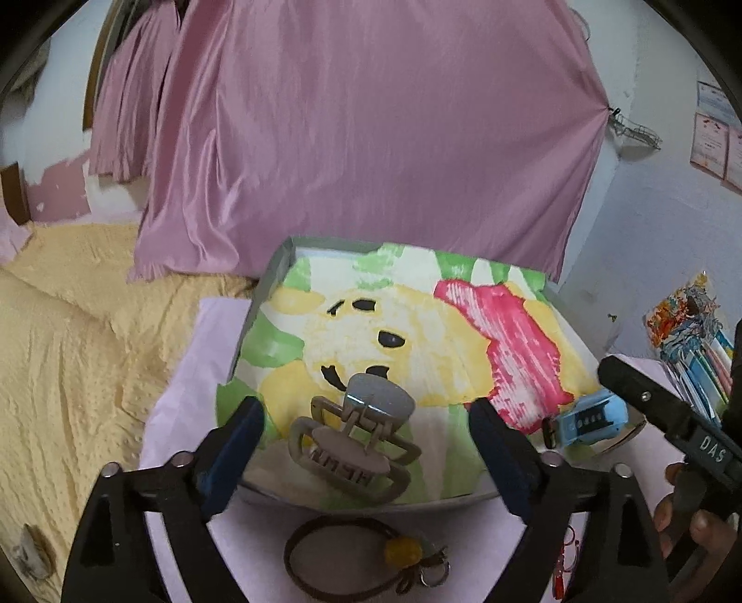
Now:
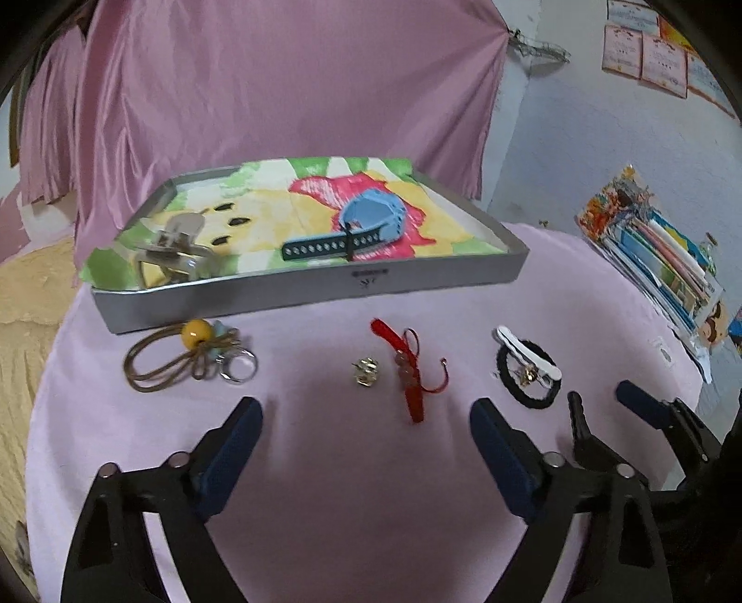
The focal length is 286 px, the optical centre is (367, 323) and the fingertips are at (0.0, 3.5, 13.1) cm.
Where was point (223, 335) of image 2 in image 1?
[434, 554]
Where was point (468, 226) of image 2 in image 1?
[588, 365]
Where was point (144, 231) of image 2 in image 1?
[267, 327]
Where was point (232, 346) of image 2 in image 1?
[441, 563]
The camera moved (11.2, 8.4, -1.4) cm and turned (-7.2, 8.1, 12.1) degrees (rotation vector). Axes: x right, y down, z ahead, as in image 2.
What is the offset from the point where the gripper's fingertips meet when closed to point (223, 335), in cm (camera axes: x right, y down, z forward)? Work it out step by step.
In image 1: (434, 554)
Lens distortion: too large to triangulate
Depth by eye ≈ 13.3 cm
Right of the camera ≈ -7.3 cm
Down from the camera ≈ 0.6 cm
From the fingertips = (right, down, depth) - fingertips = (-7.3, 0.6, 13.3) - (0.0, 3.5, 13.1) = (-7.3, -2.9, 0.2) cm
Would the fingertips close on that exact spot? no
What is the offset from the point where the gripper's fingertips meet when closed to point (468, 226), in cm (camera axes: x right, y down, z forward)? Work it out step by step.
In image 1: (588, 365)
Lens distortion: too large to triangulate
Depth by eye ≈ 30.0 cm
Right of the camera ≈ 11.7 cm
Down from the camera ≈ -11.2 cm
From the fingertips = (right, down, depth) - fingertips = (11.7, -11.2, 30.0) - (0.0, 3.5, 13.1) = (11.7, -14.7, 16.9) cm
Would the fingertips close on that exact spot? no
